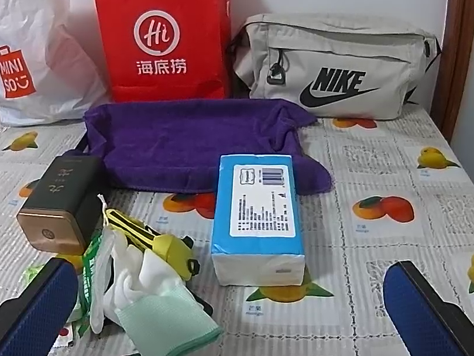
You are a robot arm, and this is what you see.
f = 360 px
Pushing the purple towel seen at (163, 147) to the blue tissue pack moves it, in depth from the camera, closer
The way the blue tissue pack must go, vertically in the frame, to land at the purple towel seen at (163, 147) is up.
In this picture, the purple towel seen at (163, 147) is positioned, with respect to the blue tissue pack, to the left.
